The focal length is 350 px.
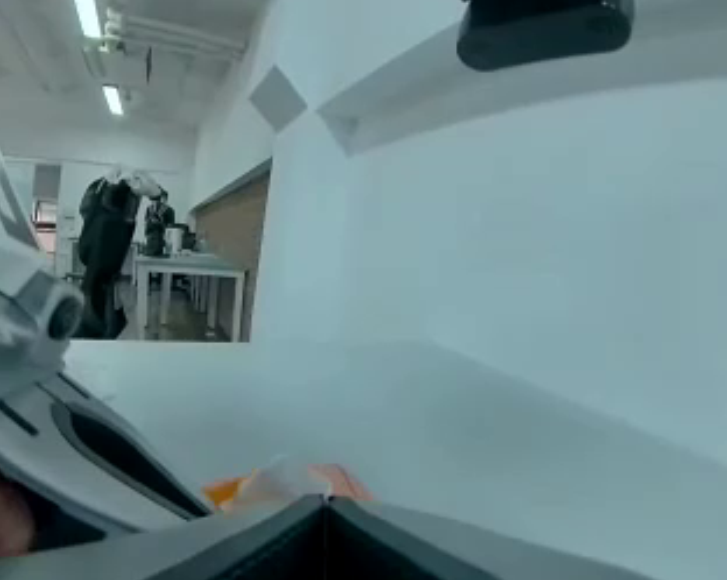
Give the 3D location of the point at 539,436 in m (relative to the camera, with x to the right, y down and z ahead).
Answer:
(0.240, 0.193, 0.421)

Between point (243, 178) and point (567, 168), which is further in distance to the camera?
point (243, 178)

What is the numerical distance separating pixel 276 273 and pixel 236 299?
1224mm

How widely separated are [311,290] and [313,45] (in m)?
0.96

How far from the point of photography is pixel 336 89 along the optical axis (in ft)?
3.77

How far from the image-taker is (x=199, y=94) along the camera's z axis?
14.048ft

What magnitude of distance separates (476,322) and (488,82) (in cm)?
60.7

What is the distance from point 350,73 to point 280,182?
0.55 metres

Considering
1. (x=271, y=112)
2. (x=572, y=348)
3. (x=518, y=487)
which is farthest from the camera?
(x=271, y=112)

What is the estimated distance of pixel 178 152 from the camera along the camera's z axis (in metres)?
4.90

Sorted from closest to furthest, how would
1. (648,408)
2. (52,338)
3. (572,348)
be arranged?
(52,338) → (648,408) → (572,348)

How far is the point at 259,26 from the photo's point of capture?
2.50m

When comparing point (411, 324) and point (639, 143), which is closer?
point (639, 143)

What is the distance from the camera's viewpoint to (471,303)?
82.9cm

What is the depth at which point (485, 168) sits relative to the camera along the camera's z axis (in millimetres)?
819

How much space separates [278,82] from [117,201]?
102.6 centimetres

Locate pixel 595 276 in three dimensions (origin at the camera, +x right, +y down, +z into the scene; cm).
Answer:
(42.5, -3.2, 58.5)

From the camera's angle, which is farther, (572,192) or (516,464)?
(572,192)

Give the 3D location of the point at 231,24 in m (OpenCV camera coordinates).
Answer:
(-1.217, -2.600, 2.858)

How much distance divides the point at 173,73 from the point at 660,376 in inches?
202.20

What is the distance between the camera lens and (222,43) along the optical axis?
276.4 centimetres

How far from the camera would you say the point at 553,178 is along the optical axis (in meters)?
0.67

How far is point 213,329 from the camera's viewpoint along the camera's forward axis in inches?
127.42
